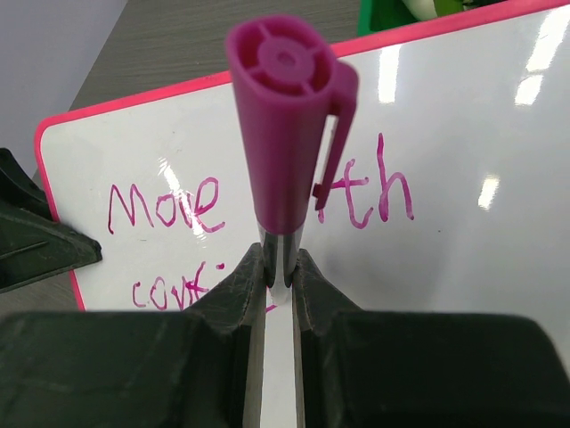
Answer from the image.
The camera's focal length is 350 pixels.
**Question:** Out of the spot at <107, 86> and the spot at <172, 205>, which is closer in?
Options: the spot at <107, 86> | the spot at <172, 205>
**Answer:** the spot at <172, 205>

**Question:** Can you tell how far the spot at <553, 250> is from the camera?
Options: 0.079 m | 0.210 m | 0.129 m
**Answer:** 0.129 m

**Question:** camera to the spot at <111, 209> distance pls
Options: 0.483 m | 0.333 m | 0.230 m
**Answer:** 0.230 m

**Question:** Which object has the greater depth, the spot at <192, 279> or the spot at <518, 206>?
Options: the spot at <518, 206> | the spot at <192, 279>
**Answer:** the spot at <192, 279>

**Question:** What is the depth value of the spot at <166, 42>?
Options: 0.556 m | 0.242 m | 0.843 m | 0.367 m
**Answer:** 0.556 m

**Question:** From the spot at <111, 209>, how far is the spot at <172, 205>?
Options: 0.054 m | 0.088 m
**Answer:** 0.054 m

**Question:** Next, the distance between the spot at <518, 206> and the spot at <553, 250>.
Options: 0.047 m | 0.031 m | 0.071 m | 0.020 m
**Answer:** 0.020 m

